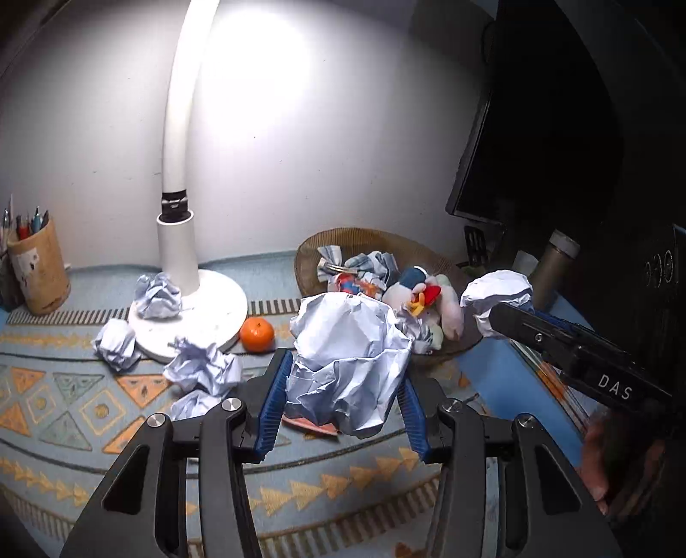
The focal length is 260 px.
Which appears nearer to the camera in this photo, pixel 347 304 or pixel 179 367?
pixel 347 304

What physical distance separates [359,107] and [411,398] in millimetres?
363

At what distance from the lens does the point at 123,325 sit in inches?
7.82

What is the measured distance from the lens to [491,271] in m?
0.430

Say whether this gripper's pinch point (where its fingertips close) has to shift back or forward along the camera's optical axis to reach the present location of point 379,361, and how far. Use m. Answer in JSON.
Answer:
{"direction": "back", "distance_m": 0.037}

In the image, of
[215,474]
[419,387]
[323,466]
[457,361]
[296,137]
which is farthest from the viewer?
[457,361]

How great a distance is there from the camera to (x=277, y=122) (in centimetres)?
28.5

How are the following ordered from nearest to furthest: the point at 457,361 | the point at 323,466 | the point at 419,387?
the point at 419,387 < the point at 323,466 < the point at 457,361

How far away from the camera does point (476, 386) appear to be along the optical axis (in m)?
0.297

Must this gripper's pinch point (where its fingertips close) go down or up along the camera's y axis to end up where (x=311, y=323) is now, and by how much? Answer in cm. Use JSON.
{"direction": "up", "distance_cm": 2.1}

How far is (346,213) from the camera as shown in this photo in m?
0.407

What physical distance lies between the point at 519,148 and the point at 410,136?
17.5 centimetres

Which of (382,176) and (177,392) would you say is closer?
(177,392)

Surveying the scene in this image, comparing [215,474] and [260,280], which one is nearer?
[215,474]

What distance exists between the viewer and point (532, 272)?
45.6cm

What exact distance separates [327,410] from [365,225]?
37.5cm

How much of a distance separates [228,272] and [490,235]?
52.5 cm

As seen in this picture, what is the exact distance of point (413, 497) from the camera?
17.4cm

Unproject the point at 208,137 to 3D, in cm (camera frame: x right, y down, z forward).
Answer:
(-16.5, -18.6, 26.2)

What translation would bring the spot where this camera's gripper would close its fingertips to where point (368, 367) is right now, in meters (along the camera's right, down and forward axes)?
(0.010, -0.006, -0.040)

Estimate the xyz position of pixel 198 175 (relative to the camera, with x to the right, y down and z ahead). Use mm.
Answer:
(-185, -144, 286)

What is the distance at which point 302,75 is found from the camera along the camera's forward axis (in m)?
0.253

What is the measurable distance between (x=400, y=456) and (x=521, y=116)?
459 millimetres

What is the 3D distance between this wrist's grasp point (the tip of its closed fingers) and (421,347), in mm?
165

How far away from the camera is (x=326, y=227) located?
40.9 cm

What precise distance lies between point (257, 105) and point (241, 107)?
2.0 cm

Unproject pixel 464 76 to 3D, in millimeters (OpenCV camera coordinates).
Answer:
(213, -358, 305)
